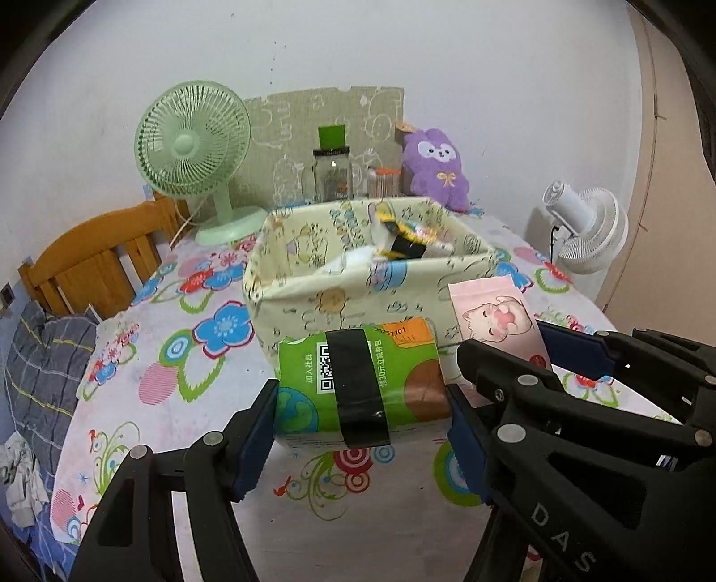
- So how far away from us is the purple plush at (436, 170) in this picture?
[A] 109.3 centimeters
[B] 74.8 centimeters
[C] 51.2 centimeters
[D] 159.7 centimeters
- [C]
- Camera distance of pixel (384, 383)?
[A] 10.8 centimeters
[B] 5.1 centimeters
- [A]
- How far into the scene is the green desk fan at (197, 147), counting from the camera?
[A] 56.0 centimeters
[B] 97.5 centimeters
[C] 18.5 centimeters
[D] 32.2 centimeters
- [D]
